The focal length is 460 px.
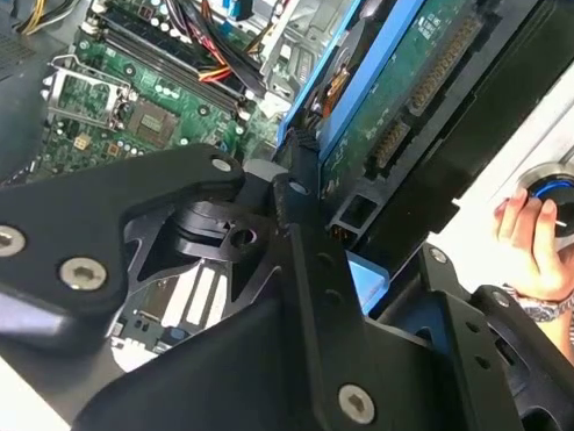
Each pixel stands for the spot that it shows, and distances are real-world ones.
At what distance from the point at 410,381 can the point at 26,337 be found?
0.197 ft

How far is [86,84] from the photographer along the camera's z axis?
0.438 meters

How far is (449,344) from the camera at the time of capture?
0.084 meters

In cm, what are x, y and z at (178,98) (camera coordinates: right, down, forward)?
(-10.2, -11.1, 43.9)

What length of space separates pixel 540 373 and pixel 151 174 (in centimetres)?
9.2

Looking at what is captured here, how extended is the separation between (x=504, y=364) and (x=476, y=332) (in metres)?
0.020

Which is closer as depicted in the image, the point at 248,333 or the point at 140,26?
the point at 248,333

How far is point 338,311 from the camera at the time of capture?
0.078m

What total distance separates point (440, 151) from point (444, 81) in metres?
0.017

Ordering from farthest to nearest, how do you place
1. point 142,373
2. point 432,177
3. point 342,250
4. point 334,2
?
1. point 334,2
2. point 432,177
3. point 342,250
4. point 142,373

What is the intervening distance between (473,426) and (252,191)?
0.070 meters

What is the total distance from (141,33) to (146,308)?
10.01 inches

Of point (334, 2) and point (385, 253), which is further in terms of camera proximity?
point (334, 2)

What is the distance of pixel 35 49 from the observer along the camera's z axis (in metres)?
0.398

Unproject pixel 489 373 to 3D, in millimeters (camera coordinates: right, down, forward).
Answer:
(36, 28, 80)

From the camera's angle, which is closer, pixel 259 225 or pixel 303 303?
pixel 303 303

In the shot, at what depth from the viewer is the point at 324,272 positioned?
8.6 centimetres

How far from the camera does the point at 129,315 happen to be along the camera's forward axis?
43.6 cm

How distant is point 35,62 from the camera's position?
0.384m

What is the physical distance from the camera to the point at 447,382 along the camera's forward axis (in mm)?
78

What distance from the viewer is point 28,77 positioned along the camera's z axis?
382 mm

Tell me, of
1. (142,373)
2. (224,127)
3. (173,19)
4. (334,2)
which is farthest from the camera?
(224,127)

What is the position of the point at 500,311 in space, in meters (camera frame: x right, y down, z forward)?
(0.052, 0.024, 0.110)
